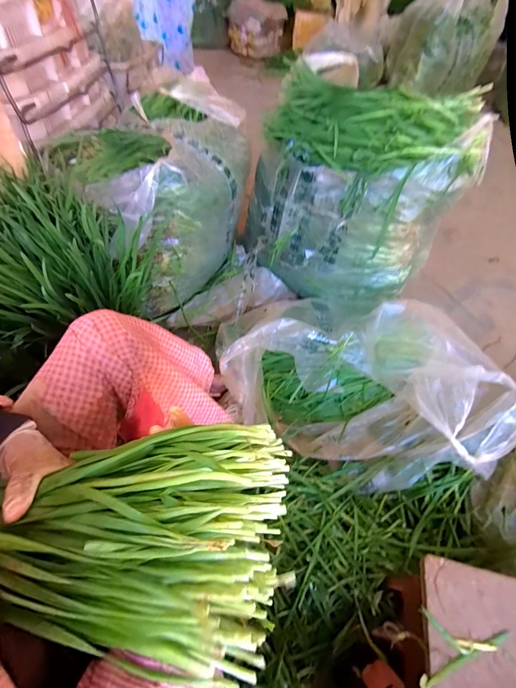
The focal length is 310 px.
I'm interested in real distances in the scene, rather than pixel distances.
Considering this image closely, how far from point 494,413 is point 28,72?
111.1cm

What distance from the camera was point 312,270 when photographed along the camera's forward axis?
0.88m

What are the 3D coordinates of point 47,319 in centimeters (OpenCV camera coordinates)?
(-36.8, -4.3, 54.7)

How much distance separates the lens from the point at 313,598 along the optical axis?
0.55 meters

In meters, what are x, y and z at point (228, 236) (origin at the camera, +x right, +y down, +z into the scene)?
(-0.085, -0.309, 0.900)

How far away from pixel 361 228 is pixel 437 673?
760 mm

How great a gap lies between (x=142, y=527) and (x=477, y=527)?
2.036ft

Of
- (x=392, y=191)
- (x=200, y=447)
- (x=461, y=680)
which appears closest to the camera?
(x=200, y=447)

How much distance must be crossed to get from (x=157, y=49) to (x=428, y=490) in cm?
187.9

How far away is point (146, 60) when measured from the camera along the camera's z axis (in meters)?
1.27

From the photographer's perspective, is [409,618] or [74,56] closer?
[409,618]

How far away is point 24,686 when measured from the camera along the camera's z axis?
8.88 inches

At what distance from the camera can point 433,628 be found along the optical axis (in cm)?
38.6

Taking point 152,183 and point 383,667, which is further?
point 152,183

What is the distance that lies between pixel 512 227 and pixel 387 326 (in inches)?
47.45

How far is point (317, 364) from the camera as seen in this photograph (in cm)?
75.8

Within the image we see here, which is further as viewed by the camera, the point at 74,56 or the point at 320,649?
the point at 74,56

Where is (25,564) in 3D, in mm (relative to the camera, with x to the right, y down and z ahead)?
(-172, 163, 232)

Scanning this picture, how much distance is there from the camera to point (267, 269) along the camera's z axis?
0.90 m

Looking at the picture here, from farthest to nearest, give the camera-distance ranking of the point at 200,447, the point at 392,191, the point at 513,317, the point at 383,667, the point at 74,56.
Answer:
the point at 513,317 → the point at 74,56 → the point at 392,191 → the point at 383,667 → the point at 200,447

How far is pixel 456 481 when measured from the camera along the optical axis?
60.4cm

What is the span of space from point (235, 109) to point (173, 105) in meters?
0.16

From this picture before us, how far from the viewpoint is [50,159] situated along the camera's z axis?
25.42 inches
